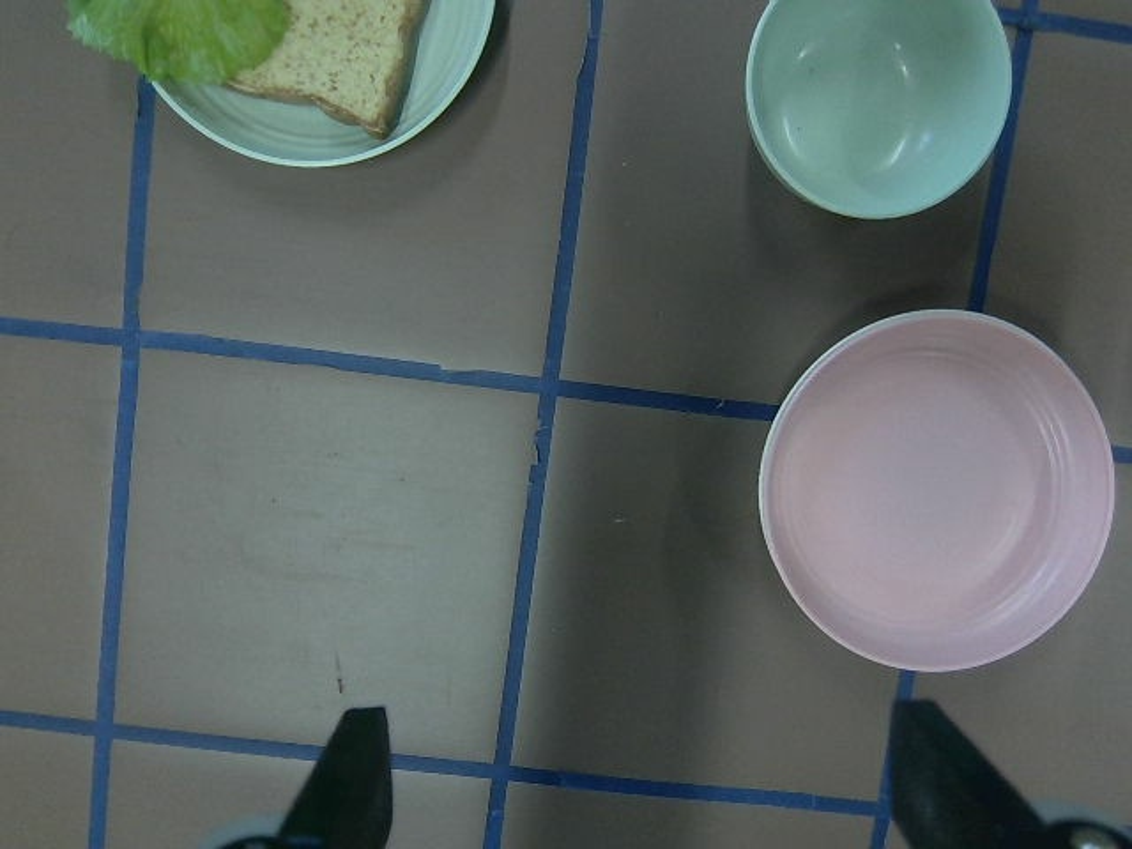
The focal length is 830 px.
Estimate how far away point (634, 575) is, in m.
0.50
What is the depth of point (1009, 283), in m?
0.48
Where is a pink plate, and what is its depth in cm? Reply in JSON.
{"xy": [936, 489], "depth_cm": 48.8}
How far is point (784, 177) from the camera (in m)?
0.43
